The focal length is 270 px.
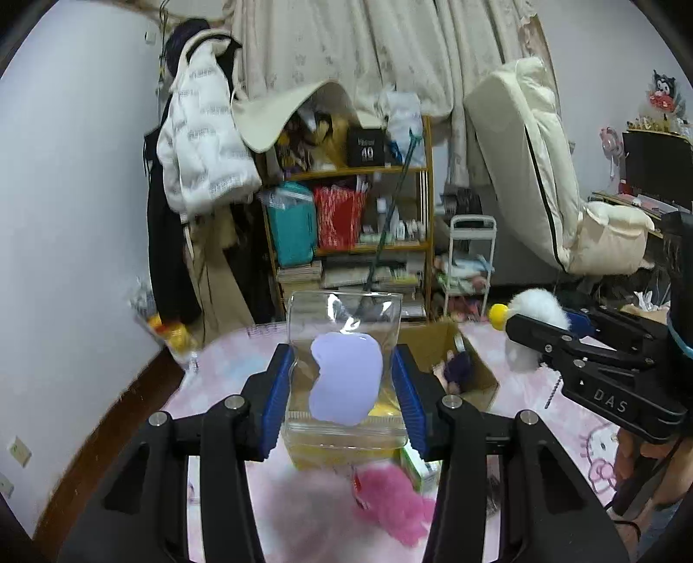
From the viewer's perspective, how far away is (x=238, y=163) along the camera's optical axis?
2.356 ft

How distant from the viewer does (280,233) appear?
103.1 centimetres

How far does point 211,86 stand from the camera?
2.244 feet

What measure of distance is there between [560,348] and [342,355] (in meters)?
0.126

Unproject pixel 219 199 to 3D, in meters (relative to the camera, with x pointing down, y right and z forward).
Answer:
(-0.254, -0.380, 0.734)

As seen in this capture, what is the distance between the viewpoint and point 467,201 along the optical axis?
870 millimetres

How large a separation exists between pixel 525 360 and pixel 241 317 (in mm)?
1142

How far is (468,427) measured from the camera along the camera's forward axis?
63 mm

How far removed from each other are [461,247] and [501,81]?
2.547 ft

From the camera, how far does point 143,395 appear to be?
2.931 ft

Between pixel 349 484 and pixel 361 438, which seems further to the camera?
pixel 349 484

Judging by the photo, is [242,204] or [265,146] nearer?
[265,146]

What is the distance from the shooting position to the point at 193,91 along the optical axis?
65.0 centimetres

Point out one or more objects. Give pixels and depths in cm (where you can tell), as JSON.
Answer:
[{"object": "pink bed cover", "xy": [541, 389], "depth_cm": 33.9}, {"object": "clear plastic bag", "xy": [346, 320]}]

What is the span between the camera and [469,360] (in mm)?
300

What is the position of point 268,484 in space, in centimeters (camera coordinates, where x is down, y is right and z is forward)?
(25.4, -9.3, 25.6)

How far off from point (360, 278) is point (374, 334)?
106.3 cm

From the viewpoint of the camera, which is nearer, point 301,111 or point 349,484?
point 349,484
